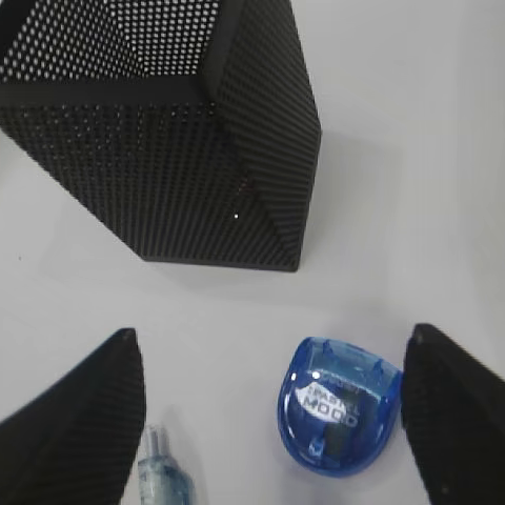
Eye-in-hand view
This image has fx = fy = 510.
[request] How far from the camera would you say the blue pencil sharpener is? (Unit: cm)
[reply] 16.3 cm
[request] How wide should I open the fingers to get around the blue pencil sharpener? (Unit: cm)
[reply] 3.8 cm
